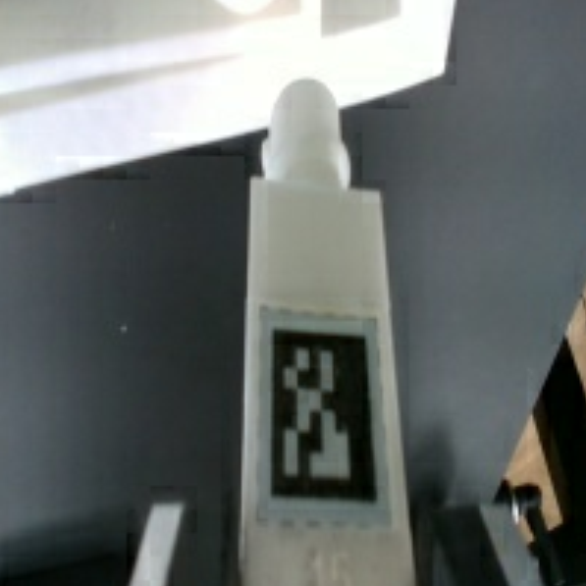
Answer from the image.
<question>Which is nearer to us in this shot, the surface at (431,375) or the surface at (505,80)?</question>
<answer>surface at (505,80)</answer>
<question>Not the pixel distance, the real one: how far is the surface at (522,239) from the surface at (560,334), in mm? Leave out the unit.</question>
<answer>97</answer>
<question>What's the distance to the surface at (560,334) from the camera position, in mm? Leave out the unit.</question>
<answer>366</answer>
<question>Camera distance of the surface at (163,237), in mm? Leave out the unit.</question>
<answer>255</answer>
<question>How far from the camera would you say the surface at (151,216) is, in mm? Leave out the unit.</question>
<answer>247</answer>
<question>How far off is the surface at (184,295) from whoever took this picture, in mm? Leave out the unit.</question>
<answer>280</answer>
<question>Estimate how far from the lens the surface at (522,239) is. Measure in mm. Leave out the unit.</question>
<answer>302</answer>
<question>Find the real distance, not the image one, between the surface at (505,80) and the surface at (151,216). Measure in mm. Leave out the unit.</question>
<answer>187</answer>
